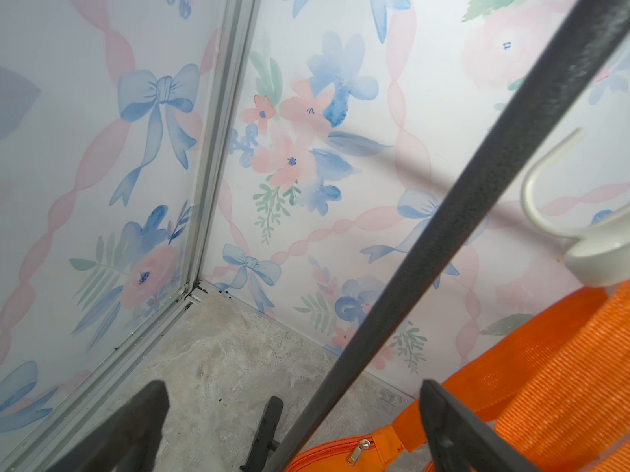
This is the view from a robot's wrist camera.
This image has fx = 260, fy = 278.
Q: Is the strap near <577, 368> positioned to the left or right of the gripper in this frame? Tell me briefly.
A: The strap near <577, 368> lies to the gripper's right.
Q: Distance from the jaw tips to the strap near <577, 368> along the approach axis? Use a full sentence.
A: Counting only the direction the gripper points, the strap near <577, 368> is ahead of the jaw tips by 2.4 cm.
